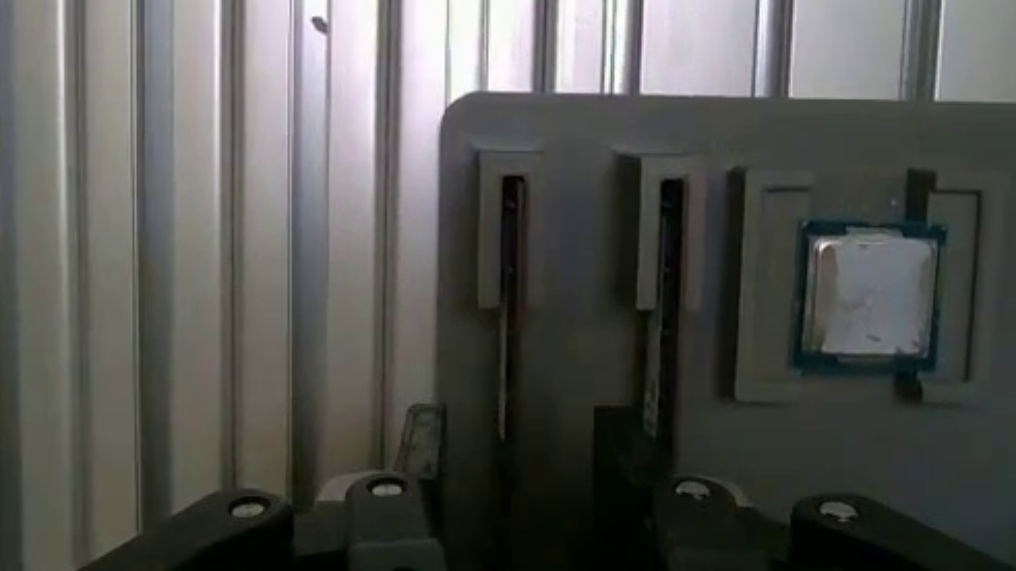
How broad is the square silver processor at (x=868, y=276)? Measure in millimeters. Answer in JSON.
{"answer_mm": 32}
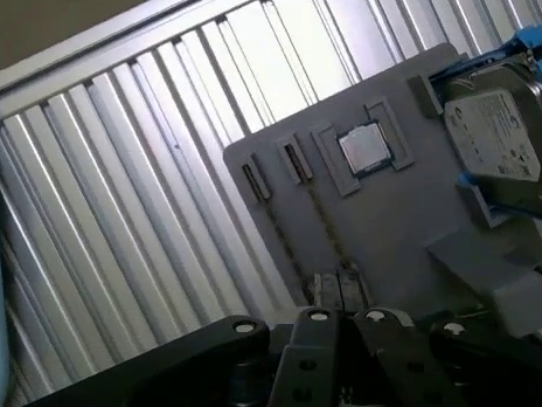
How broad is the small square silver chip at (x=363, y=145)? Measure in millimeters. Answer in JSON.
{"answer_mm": 32}
